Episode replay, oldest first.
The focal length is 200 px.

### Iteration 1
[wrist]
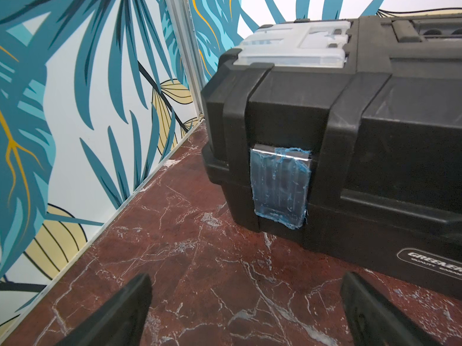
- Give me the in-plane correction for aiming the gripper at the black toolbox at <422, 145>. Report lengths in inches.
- 3.8 in to the right and 2.0 in up.
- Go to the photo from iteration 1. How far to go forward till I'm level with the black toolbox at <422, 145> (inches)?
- 1.5 in.

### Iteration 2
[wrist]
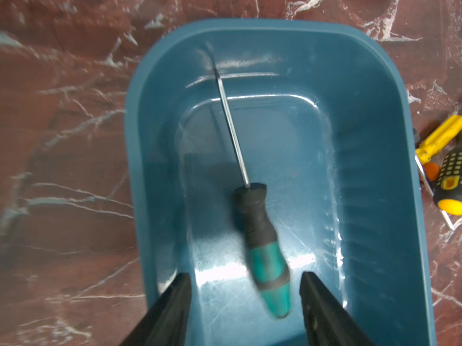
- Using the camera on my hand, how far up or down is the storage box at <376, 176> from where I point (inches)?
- 0.6 in up.

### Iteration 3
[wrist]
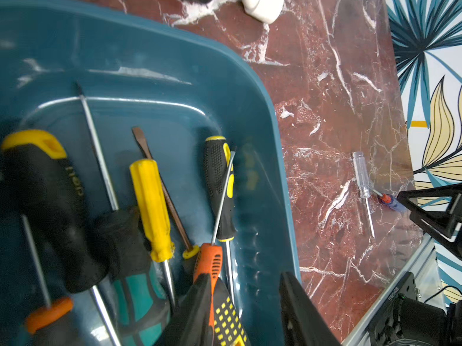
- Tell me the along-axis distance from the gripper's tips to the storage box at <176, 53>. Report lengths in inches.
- 2.9 in.
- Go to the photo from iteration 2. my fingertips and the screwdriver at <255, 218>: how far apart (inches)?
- 2.0 in.
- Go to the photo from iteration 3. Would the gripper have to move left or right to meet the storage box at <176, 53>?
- Left.
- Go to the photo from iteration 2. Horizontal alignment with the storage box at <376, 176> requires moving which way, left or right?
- Right.
